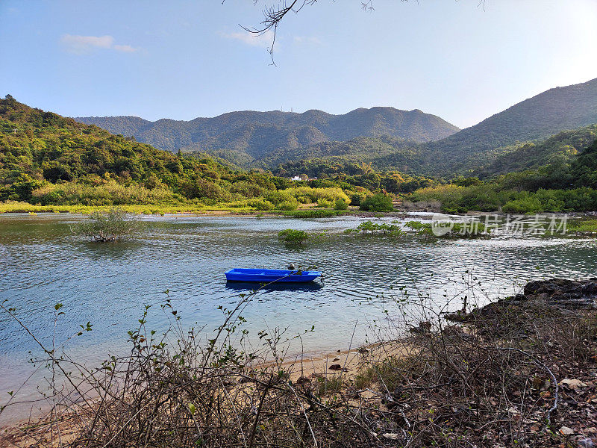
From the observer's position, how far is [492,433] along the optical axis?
2.78 metres

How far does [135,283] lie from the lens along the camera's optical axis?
48.3ft

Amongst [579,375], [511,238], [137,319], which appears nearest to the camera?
[579,375]

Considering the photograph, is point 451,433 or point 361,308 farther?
point 361,308

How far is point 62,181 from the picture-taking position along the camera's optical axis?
71.7m

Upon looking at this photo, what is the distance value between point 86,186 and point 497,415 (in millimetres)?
82601

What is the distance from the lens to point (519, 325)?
19.2ft

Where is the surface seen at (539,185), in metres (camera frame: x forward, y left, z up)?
(49.31, -37.73, 6.03)

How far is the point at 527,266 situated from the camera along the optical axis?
1625 centimetres

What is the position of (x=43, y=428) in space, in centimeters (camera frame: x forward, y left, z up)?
(498, 403, -323)

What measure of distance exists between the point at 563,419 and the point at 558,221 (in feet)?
141

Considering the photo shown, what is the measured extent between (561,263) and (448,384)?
58.8 ft

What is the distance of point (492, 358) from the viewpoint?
12.5ft

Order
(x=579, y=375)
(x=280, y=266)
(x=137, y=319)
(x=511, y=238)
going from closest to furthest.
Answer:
(x=579, y=375)
(x=137, y=319)
(x=280, y=266)
(x=511, y=238)

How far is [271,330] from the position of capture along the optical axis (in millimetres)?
9352

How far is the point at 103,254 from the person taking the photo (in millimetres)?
21266

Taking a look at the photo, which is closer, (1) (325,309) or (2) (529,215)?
(1) (325,309)

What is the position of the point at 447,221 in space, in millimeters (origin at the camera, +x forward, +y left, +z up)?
(36031, -17055, 299)

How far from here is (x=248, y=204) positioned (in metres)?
73.8

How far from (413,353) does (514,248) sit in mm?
20654

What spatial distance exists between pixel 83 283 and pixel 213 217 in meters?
43.4

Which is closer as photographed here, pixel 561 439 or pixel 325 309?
pixel 561 439

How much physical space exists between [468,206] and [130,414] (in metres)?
59.8
